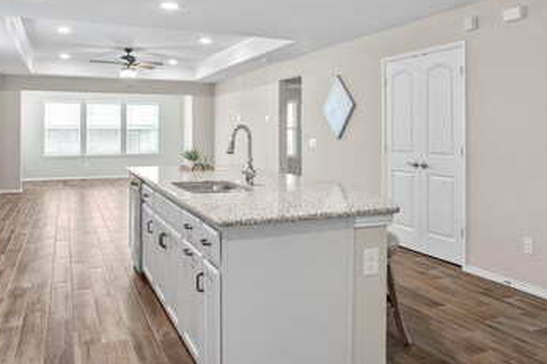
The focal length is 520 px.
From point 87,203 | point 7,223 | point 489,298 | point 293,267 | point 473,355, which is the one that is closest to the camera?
point 293,267

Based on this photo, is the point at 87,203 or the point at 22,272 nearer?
the point at 22,272

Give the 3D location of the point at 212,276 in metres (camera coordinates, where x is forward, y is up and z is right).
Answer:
(2.35, -0.41, -0.25)

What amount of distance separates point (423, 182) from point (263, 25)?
2.37 meters

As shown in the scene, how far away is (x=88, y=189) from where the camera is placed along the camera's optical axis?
11875 mm

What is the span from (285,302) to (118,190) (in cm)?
976

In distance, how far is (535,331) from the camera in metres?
3.15

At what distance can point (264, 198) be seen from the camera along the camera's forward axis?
9.20 ft

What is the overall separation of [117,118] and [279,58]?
25.1ft

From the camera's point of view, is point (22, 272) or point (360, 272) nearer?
point (360, 272)

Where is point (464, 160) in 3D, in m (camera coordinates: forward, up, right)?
(4.45, 0.19, 1.69)

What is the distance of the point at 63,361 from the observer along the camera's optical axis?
303 centimetres

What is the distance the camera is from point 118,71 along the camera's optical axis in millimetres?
10912

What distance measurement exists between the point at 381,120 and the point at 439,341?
120 inches

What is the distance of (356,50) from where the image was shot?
6.07 meters

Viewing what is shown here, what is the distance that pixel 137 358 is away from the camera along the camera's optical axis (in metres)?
3.03

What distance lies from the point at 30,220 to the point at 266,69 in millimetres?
4250

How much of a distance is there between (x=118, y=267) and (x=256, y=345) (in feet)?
9.84

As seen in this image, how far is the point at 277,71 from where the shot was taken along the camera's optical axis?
8.49 meters

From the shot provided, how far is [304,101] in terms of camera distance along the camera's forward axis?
24.4 feet

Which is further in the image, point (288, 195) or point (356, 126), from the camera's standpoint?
point (356, 126)

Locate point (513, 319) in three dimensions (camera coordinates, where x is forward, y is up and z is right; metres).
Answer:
(3.37, -0.90, 1.58)

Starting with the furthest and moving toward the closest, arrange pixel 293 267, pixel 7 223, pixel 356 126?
pixel 7 223 > pixel 356 126 > pixel 293 267
